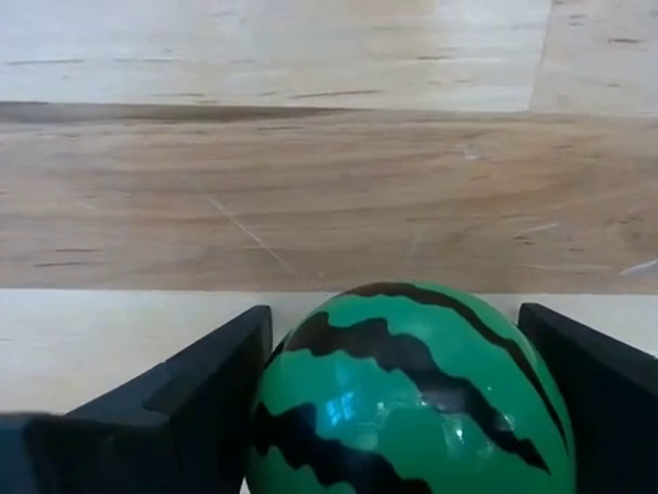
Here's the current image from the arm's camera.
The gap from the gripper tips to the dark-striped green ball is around 4.5 cm.
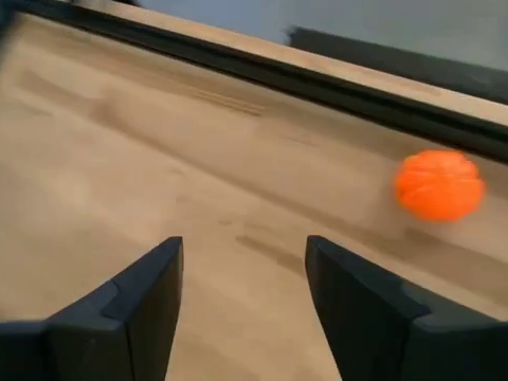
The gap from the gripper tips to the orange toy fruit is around 19.1 cm.
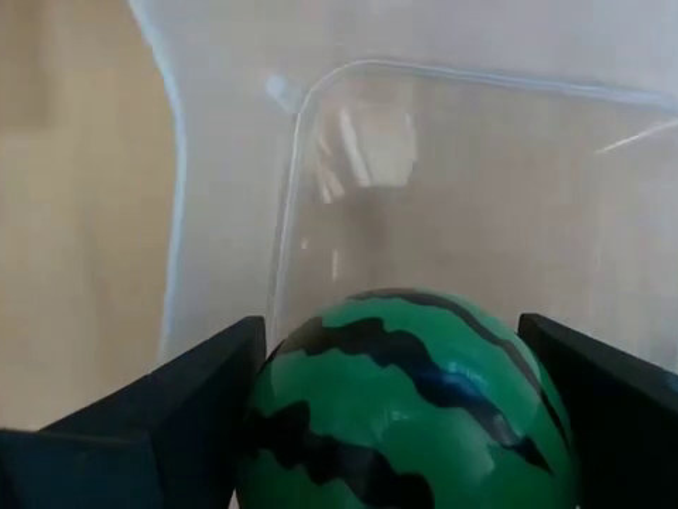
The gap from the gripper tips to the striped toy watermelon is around 4.4 cm.
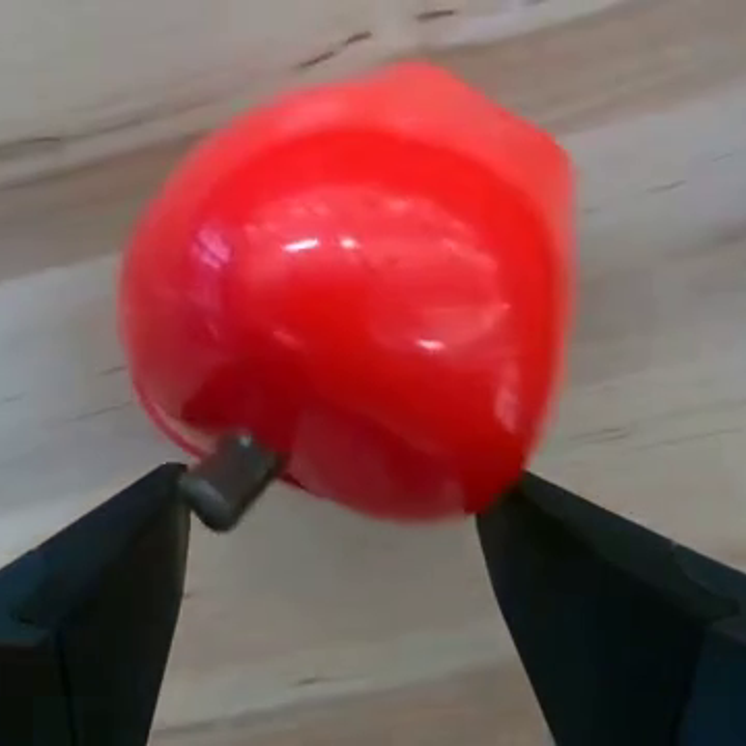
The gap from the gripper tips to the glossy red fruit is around 4.8 cm.
